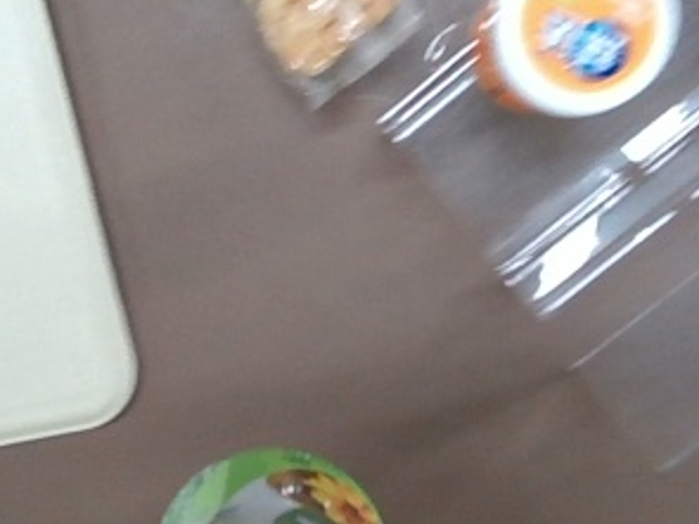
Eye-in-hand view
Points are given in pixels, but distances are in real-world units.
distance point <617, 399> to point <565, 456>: 4 cm
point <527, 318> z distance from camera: 48 cm
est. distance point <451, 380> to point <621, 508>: 12 cm
